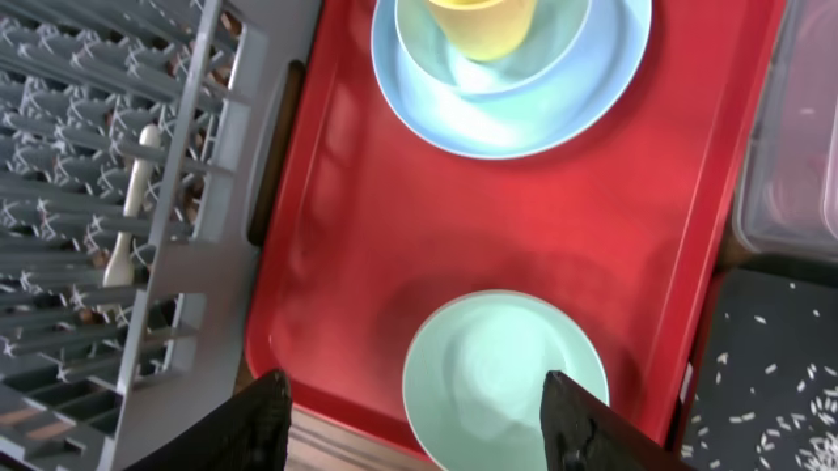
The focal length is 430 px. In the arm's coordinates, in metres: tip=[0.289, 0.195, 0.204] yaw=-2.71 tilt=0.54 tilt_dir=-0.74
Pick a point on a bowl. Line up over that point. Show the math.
Bowl: pixel (495, 339)
Spot straight below the gripper: (482, 304)
Offset right in the image ≈ 0.008 m
Offset up in the image ≈ -0.025 m
Image right, in the arm's axes = (cos(yaw), sin(yaw)) = (cos(-2.71), sin(-2.71)) = (-0.908, -0.418)
Image up, in the arm's axes = (-sin(yaw), cos(yaw)) = (0.418, -0.908)
Move = offset right × image right + offset up × image up = 0.008 × (-0.908, -0.418) + (-0.025) × (0.418, -0.908) = (-0.018, 0.019) m
New position = tip + move = (0.289, 0.195) + (-0.018, 0.019) = (0.271, 0.214) m
Length of the move = √((-0.018)² + 0.019²) = 0.026 m
Lined up before the move (within 0.02 m)? 0.026 ≥ 0.02, so no
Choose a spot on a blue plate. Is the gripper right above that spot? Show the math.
Blue plate: pixel (507, 126)
Spot straight below the gripper: (482, 304)
Offset right in the image ≈ 0.017 m
Offset up in the image ≈ 0.123 m
Image right, in the arm's axes = (cos(yaw), sin(yaw)) = (cos(-2.71), sin(-2.71)) = (-0.908, -0.418)
Image up, in the arm's axes = (-sin(yaw), cos(yaw)) = (0.418, -0.908)
Move = offset right × image right + offset up × image up = 0.017 × (-0.908, -0.418) + 0.123 × (0.418, -0.908) = (0.036, -0.119) m
New position = tip + move = (0.289, 0.195) + (0.036, -0.119) = (0.325, 0.076) m
Length of the move = √(0.036² + (-0.119)²) = 0.124 m
Lined up (within 0.02 m)? 0.124 ≥ 0.02, so no
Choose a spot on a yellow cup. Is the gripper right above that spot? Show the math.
Yellow cup: pixel (485, 25)
Spot straight below the gripper: (482, 304)
Offset right in the image ≈ 0.006 m
Offset up in the image ≈ 0.167 m
Image right, in the arm's axes = (cos(yaw), sin(yaw)) = (cos(-2.71), sin(-2.71)) = (-0.908, -0.418)
Image up, in the arm's axes = (-sin(yaw), cos(yaw)) = (0.418, -0.908)
Move = offset right × image right + offset up × image up = 0.006 × (-0.908, -0.418) + 0.167 × (0.418, -0.908) = (0.064, -0.154) m
New position = tip + move = (0.289, 0.195) + (0.064, -0.154) = (0.353, 0.041) m
Length of the move = √(0.064² + (-0.154)²) = 0.167 m
Lined up (within 0.02 m)? 0.167 ≥ 0.02, so no
